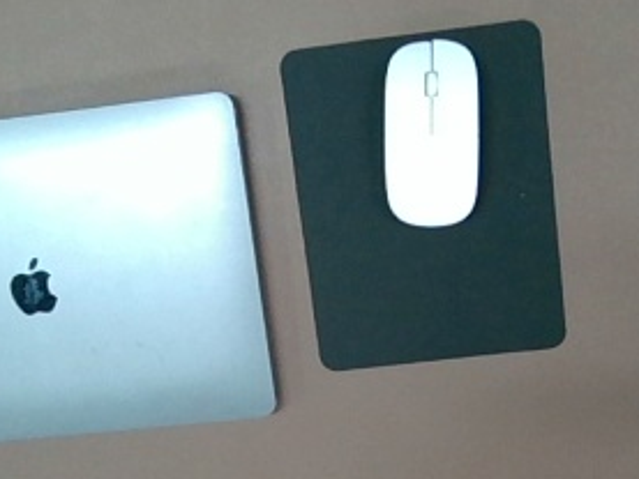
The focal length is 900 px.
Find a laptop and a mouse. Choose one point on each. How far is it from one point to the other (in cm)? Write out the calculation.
Laptop: pixel (31, 275), depth ≈ 58.9 cm
Mouse: pixel (430, 118), depth ≈ 54.5 cm
Offset in the image plane ≈ 27.8 cm
Depth offset = 58.9 - 54.5 = 4.4 cm
Distance = √(offset in the image plane² + depth offset²) = √(27.8² + 4.4²) = 28.1 cm
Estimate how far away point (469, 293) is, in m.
0.589
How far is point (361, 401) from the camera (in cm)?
60.7
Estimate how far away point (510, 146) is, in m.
0.569
